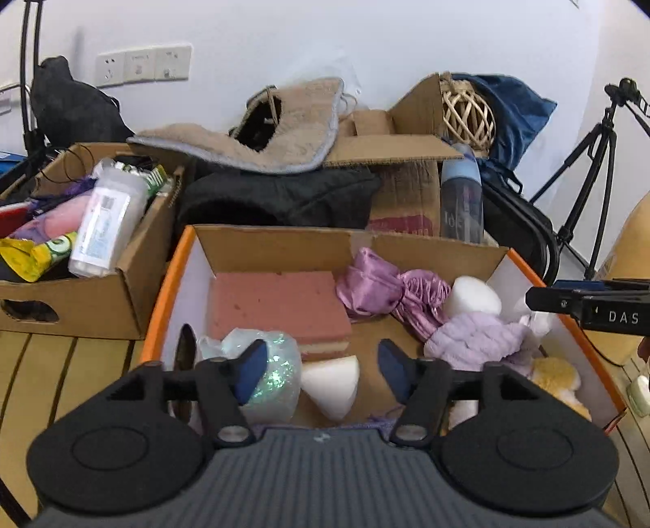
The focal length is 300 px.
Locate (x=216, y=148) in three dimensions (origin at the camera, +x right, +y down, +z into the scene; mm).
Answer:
(-121, -138, 306)

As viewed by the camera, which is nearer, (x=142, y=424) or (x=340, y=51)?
(x=142, y=424)

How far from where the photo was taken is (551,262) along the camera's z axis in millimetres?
327

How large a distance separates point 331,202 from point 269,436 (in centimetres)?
24.9

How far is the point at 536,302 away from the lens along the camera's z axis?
0.177m

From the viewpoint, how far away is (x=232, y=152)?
1.000 feet

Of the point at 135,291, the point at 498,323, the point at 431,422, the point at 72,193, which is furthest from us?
the point at 72,193

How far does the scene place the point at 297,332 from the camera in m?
0.208

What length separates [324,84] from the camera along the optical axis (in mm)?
455

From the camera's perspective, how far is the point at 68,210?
0.683 ft

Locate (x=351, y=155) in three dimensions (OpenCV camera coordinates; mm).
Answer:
(31, -131, 325)

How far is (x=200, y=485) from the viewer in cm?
4.2

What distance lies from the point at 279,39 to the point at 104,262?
2.119 ft

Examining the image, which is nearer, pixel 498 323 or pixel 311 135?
pixel 498 323

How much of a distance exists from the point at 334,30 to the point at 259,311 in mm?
682

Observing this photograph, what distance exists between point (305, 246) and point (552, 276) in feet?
1.108

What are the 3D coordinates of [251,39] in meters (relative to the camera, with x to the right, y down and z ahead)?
(-0.164, -0.528, 0.527)

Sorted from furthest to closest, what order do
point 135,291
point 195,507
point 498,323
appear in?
point 498,323 → point 135,291 → point 195,507

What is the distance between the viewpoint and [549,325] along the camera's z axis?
0.226 meters

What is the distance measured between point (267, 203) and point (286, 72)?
516 mm

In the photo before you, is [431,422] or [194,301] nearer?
[431,422]

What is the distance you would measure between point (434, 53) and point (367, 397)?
816 mm

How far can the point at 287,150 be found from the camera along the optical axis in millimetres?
323
